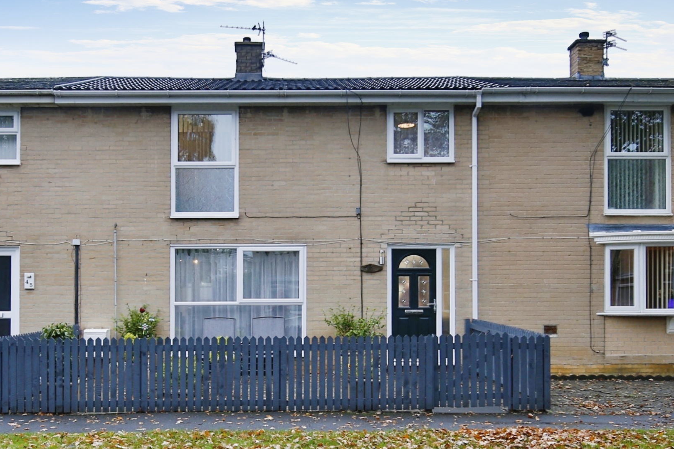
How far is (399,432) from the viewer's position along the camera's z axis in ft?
28.6

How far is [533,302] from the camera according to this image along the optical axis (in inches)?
514

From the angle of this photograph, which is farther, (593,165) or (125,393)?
(593,165)

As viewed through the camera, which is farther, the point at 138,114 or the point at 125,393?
the point at 138,114

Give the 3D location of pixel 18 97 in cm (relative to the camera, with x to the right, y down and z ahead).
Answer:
(-546, -218, 1259)

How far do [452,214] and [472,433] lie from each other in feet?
17.2

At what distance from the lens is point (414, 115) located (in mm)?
13241

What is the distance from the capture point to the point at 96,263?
12.9m

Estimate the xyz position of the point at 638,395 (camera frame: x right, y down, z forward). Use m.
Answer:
(4.56, 2.58, 11.29)

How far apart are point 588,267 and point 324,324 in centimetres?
474

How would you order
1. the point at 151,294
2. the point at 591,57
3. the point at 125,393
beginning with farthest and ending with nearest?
the point at 591,57, the point at 151,294, the point at 125,393

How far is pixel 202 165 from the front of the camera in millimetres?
13029

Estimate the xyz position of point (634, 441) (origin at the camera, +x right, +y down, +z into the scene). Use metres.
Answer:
(3.28, 2.40, 8.26)

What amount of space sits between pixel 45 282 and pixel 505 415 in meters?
8.02

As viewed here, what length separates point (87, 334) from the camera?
41.3 feet

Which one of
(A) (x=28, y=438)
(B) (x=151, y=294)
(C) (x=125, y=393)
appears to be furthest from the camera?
(B) (x=151, y=294)

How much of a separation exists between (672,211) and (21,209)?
11451 millimetres

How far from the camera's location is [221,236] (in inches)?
511

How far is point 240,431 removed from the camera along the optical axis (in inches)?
342

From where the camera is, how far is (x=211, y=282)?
1307 centimetres

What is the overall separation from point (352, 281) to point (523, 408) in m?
3.99

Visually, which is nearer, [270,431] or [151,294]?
[270,431]

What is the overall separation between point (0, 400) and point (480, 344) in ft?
21.2
